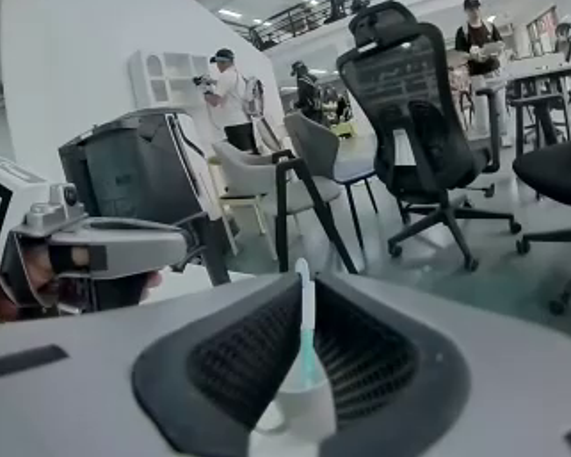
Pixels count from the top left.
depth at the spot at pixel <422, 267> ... 4 ft
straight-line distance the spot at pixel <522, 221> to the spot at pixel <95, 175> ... 8 ft
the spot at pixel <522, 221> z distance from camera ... 4 ft
